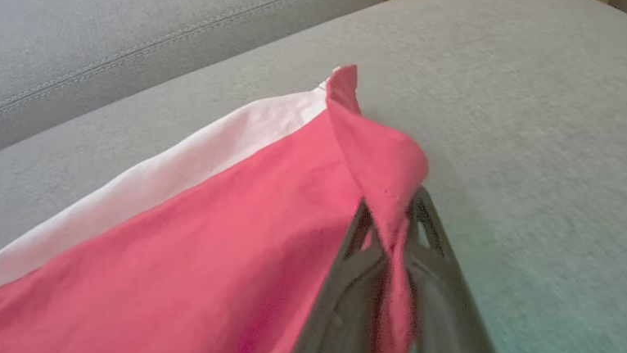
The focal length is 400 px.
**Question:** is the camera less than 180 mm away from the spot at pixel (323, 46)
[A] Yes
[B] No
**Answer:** [B]

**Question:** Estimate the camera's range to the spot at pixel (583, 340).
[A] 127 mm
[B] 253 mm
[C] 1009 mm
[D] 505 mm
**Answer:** [A]

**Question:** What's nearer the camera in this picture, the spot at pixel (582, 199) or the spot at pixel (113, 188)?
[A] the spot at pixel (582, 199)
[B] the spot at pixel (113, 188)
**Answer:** [A]

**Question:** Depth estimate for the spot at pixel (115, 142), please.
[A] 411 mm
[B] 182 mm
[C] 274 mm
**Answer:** [C]

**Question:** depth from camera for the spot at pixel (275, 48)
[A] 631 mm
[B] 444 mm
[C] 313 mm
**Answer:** [C]

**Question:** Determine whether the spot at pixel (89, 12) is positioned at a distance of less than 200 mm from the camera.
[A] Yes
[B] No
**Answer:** [B]

